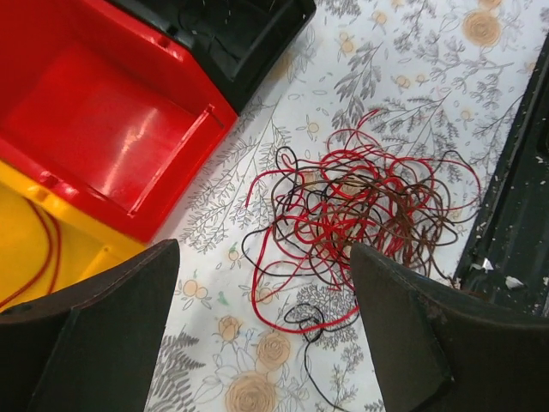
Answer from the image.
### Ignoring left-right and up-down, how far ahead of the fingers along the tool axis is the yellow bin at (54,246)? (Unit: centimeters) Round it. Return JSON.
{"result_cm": 6}

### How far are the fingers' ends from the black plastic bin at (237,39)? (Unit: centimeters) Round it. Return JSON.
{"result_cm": 23}

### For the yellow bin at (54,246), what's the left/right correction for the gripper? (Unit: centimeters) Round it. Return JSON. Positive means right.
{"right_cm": -17}

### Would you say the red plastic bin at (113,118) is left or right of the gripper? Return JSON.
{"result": "left"}

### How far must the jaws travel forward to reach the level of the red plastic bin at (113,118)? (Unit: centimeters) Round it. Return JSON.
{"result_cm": 16}

